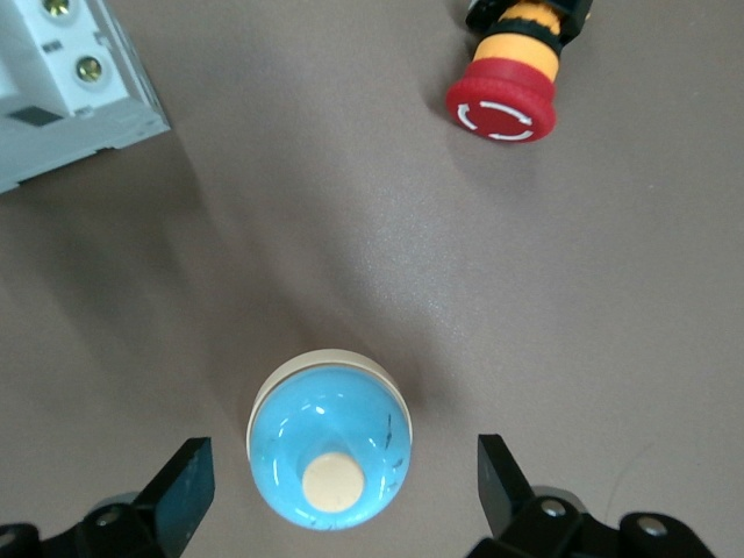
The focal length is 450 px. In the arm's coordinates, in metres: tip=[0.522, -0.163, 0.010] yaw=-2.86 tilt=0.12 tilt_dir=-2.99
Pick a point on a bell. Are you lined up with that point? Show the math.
Bell: pixel (330, 457)
Where the gripper would land: (345, 444)
Offset right in the image ≈ -0.006 m
Offset up in the image ≈ 0.006 m, ignoring height (the point only appears below the landing spot because of the viewpoint)
Image right, in the arm's axes = (cos(yaw), sin(yaw)) = (cos(-2.86), sin(-2.86)) = (-0.961, -0.278)
Image up, in the arm's axes = (-sin(yaw), cos(yaw)) = (0.278, -0.961)
Move = offset right × image right + offset up × image up = -0.006 × (-0.961, -0.278) + 0.006 × (0.278, -0.961) = (0.007, -0.004) m
New position = tip + move = (0.522, -0.163) + (0.007, -0.004) = (0.529, -0.167) m
Length of the move = √(0.007² + (-0.004)²) = 0.008 m
Lined up (within 0.02 m)? 0.008 < 0.02, so yes
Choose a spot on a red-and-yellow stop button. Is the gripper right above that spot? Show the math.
Red-and-yellow stop button: pixel (507, 100)
Where the gripper would land: (345, 444)
Offset right in the image ≈ 0.052 m
Offset up in the image ≈ 0.118 m
Image right, in the arm's axes = (cos(yaw), sin(yaw)) = (cos(-2.86), sin(-2.86)) = (-0.961, -0.278)
Image up, in the arm's axes = (-sin(yaw), cos(yaw)) = (0.278, -0.961)
Move = offset right × image right + offset up × image up = 0.052 × (-0.961, -0.278) + 0.118 × (0.278, -0.961) = (-0.017, -0.128) m
New position = tip + move = (0.522, -0.163) + (-0.017, -0.128) = (0.505, -0.291) m
Length of the move = √((-0.017)² + (-0.128)²) = 0.129 m
Lined up (within 0.02 m)? 0.129 ≥ 0.02, so no
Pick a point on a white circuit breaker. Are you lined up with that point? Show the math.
White circuit breaker: pixel (69, 93)
Where the gripper would land: (345, 444)
Offset right in the image ≈ -0.073 m
Offset up in the image ≈ 0.115 m
Image right, in the arm's axes = (cos(yaw), sin(yaw)) = (cos(-2.86), sin(-2.86)) = (-0.961, -0.278)
Image up, in the arm's axes = (-sin(yaw), cos(yaw)) = (0.278, -0.961)
Move = offset right × image right + offset up × image up = -0.073 × (-0.961, -0.278) + 0.115 × (0.278, -0.961) = (0.102, -0.090) m
New position = tip + move = (0.522, -0.163) + (0.102, -0.090) = (0.624, -0.253) m
Length of the move = √(0.102² + (-0.090)²) = 0.136 m
Lined up (within 0.02 m)? 0.136 ≥ 0.02, so no
